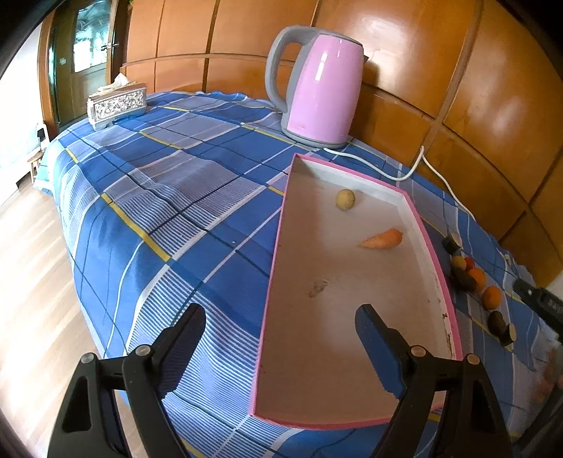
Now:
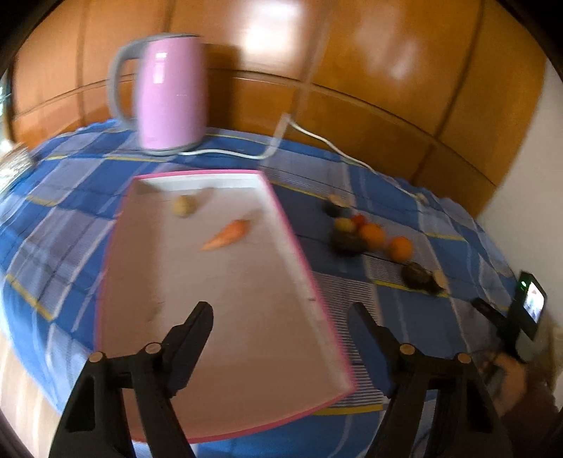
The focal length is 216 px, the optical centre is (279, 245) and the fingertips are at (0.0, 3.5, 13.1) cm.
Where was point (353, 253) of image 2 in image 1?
[460, 289]
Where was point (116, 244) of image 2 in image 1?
[284, 210]
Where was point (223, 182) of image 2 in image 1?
[373, 191]
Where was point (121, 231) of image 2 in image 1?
[287, 199]
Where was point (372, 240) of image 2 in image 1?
[478, 282]
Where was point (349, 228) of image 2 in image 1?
[463, 266]
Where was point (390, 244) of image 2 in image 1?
[485, 290]
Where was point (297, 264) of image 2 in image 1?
[436, 284]
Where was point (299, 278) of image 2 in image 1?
[437, 297]
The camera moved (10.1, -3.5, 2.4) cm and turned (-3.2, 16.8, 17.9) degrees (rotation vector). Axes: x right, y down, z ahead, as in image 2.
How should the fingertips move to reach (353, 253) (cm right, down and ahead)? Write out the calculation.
In image 1: (460, 289)
Lens distortion: too large to triangulate
Estimated depth ≈ 26.6 cm
Right of the camera ≈ 9.4 cm
Down from the camera ≈ 1.0 cm
From the fingertips = (right, down, depth) − fingertips = (9.4, 1.0, 26.6) − (0.0, 3.5, 13.1) = (9.4, -2.5, 13.5) cm
Would the fingertips close on that exact spot? no
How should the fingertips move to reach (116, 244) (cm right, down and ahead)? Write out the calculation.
In image 1: (284, 210)
Lens distortion: too large to triangulate
Estimated depth ≈ 18.0 cm
Right of the camera ≈ -17.2 cm
Down from the camera ≈ -0.1 cm
From the fingertips = (right, down, depth) − fingertips = (-17.2, -0.1, 18.0) − (0.0, 3.5, 13.1) = (-17.2, -3.6, 4.9) cm
Would the fingertips close on that exact spot? no
